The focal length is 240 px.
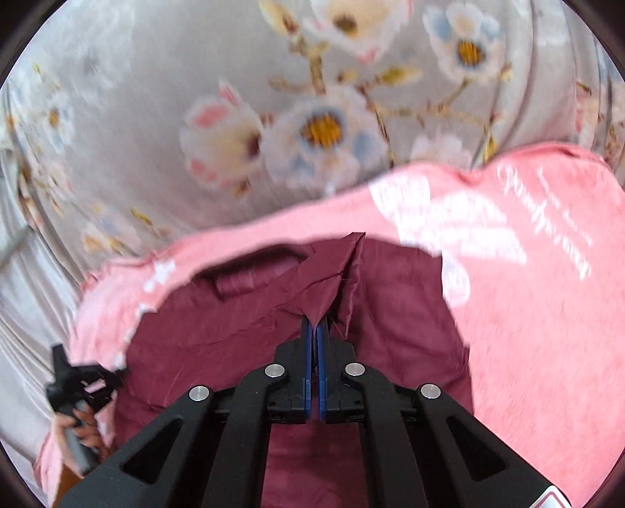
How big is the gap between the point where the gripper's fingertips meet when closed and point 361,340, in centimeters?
10.1

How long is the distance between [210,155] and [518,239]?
514 millimetres

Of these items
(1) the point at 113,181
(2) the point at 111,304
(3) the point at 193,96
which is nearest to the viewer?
(3) the point at 193,96

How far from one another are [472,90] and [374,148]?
22.1cm

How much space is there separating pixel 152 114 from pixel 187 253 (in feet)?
1.10

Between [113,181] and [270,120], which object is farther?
[113,181]

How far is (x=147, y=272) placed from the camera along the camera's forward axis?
54.5cm

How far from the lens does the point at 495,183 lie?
0.34 metres

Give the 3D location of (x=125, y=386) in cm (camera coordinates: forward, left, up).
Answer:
(27.3, 31.9, -21.0)

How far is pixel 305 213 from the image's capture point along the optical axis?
433mm

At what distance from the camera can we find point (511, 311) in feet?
0.62

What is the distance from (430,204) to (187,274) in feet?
1.65

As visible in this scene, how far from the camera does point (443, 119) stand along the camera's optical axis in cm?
32.1

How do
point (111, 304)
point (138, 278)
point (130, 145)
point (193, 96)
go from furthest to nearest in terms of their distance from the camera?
point (138, 278)
point (111, 304)
point (130, 145)
point (193, 96)

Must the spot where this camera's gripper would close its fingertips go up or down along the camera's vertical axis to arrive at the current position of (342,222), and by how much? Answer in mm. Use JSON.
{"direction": "up", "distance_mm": 101}

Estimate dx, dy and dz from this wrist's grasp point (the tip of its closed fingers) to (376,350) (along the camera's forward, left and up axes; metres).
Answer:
(0.074, -0.056, -0.043)

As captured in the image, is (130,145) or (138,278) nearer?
(130,145)

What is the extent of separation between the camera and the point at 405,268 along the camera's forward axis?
249 millimetres

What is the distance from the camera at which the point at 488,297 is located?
0.21m

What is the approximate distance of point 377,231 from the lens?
36.2cm

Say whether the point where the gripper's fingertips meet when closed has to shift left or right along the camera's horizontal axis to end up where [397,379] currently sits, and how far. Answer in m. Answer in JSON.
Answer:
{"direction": "right", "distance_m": 0.070}

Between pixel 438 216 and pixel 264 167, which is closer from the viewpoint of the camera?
pixel 438 216

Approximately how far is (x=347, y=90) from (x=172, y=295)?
0.48 m

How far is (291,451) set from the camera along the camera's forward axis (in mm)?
162

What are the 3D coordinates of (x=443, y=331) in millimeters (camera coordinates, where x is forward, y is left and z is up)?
(189, -117, -63)

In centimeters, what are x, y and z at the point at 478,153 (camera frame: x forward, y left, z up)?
(34.7, -31.2, 20.6)
